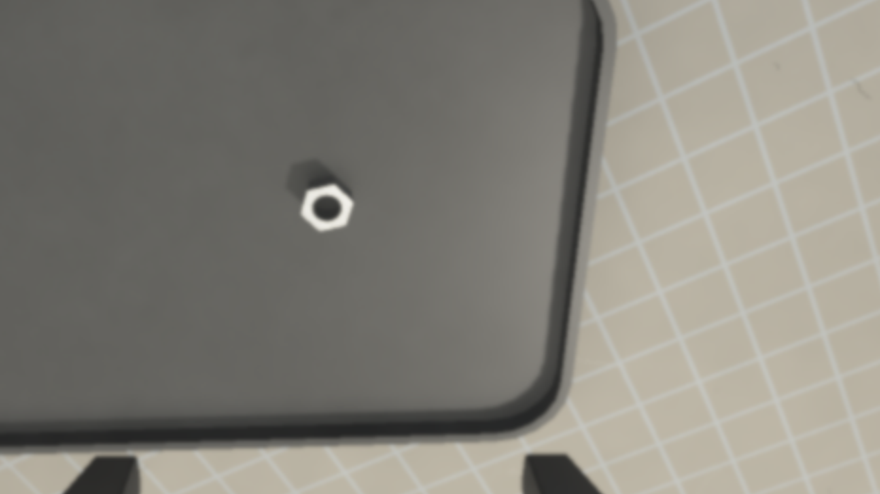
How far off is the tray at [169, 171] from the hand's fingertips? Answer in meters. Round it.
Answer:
0.12 m
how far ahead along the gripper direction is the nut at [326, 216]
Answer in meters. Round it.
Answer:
0.11 m
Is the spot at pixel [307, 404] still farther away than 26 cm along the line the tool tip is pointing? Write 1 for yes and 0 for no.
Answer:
0
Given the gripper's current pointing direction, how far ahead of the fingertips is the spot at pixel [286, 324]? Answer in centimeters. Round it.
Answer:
12 cm
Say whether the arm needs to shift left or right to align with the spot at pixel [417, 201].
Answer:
right
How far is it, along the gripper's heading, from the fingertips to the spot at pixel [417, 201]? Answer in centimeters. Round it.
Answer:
12 cm
